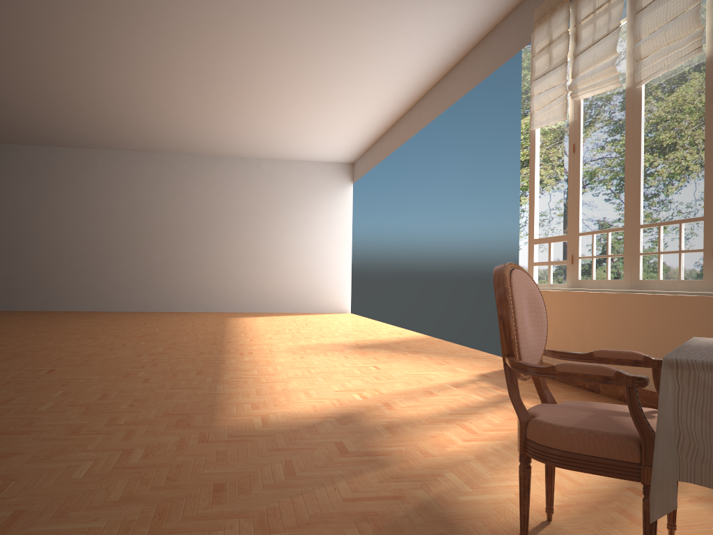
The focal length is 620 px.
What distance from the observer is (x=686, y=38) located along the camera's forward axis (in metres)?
4.14

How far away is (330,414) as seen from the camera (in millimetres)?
3940

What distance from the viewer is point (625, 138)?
483cm

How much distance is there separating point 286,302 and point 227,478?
1353 centimetres

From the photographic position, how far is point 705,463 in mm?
1490

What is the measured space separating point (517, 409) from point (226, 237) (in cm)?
1442

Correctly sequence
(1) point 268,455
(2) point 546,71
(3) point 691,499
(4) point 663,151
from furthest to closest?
(2) point 546,71
(4) point 663,151
(1) point 268,455
(3) point 691,499

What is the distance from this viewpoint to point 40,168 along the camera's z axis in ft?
49.1

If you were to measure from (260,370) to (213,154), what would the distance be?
10.9 metres

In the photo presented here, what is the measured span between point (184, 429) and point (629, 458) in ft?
8.21

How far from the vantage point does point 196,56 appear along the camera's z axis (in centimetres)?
873

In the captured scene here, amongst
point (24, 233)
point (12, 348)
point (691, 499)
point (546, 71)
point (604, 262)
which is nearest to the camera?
point (691, 499)

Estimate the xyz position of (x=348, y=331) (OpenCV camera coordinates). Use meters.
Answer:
(-0.14, 0.96, 10.53)

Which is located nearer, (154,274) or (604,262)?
(604,262)

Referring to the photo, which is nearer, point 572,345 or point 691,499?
point 691,499

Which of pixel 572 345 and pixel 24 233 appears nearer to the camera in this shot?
pixel 572 345

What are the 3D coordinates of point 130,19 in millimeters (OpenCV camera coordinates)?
(-2755, -3118, 7529)

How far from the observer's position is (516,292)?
2.05m

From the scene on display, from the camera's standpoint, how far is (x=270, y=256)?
52.6ft

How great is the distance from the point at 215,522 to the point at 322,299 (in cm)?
1414

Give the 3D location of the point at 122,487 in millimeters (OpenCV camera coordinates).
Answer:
(-951, 863, 2513)

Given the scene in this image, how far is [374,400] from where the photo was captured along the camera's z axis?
4.42 metres

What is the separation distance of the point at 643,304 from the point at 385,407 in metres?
1.96
